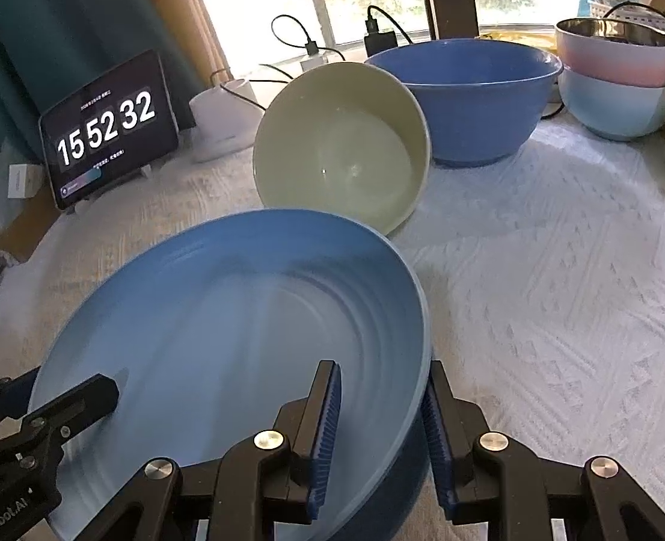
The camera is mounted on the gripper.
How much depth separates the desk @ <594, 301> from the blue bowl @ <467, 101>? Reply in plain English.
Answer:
Close to 4.2 centimetres.
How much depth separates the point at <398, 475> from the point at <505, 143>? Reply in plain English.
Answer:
Close to 14.5 centimetres.
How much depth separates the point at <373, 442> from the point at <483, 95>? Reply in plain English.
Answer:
Close to 8.0 centimetres.
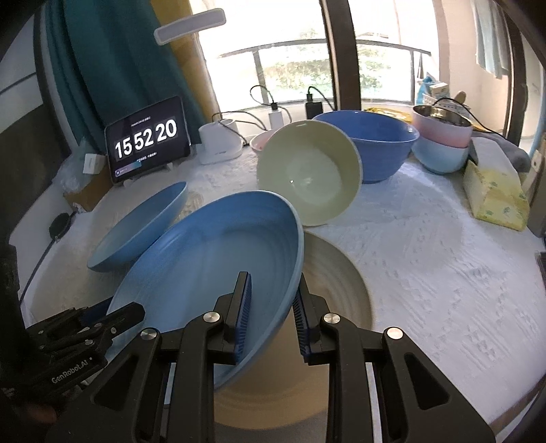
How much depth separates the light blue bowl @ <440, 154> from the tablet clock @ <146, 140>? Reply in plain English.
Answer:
Close to 20.4 centimetres.
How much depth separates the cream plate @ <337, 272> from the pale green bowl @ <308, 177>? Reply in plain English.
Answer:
Close to 9.3 centimetres.
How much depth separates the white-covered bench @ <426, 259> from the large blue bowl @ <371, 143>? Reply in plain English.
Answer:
Close to 3.0 centimetres.
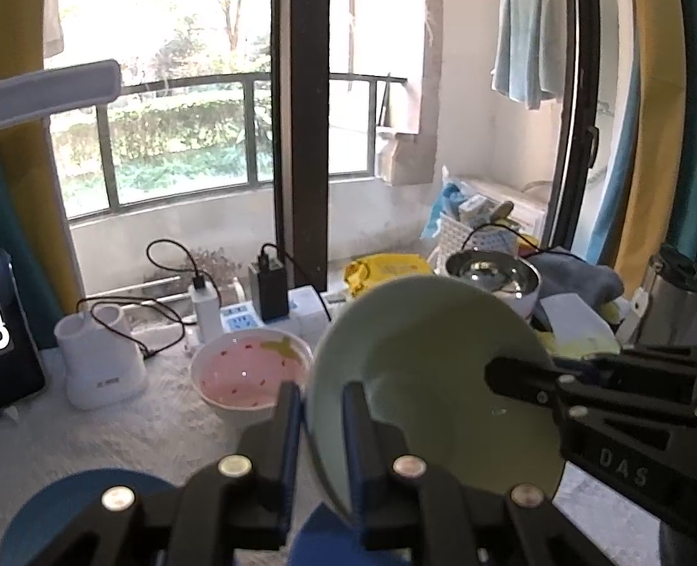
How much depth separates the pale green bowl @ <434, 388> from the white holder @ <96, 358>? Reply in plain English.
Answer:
Close to 18.1 centimetres.
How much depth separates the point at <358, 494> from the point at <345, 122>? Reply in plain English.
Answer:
Close to 204.7 centimetres.
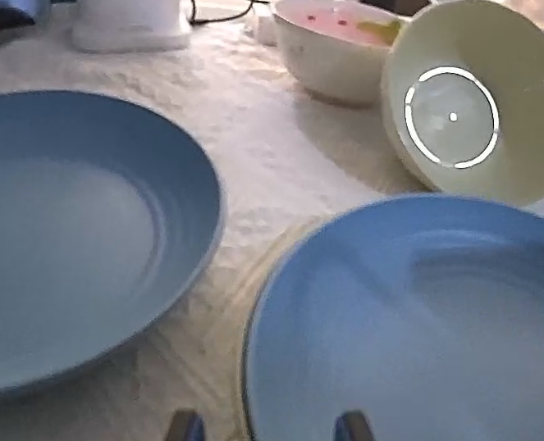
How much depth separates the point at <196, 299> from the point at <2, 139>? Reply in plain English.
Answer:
Close to 4.8 centimetres.
